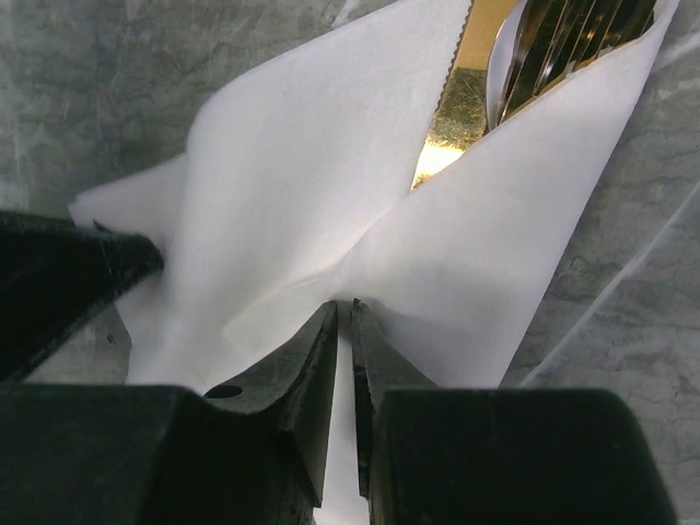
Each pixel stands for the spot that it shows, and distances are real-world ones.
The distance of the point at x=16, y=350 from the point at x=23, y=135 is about 9 cm.
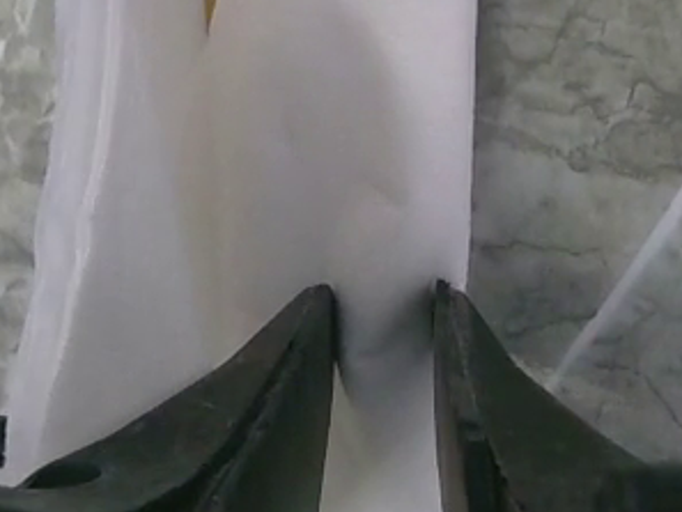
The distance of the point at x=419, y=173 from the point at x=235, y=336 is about 5 cm.
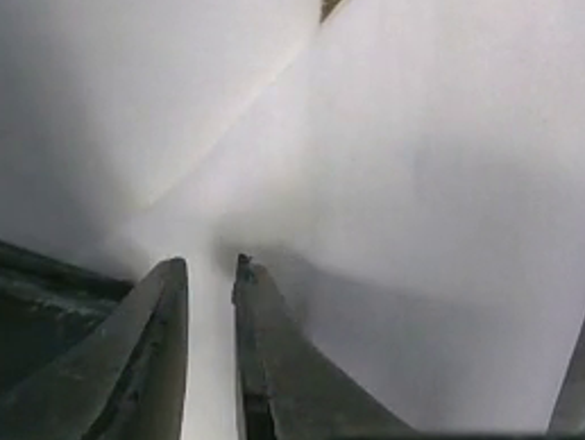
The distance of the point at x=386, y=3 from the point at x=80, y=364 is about 7 cm.
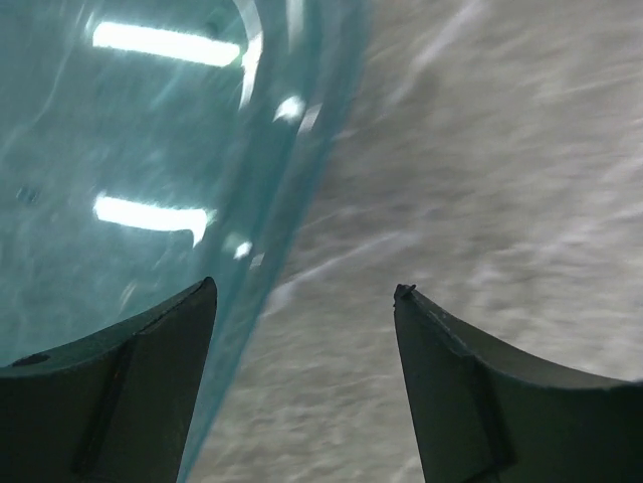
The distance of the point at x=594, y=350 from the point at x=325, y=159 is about 26 cm.
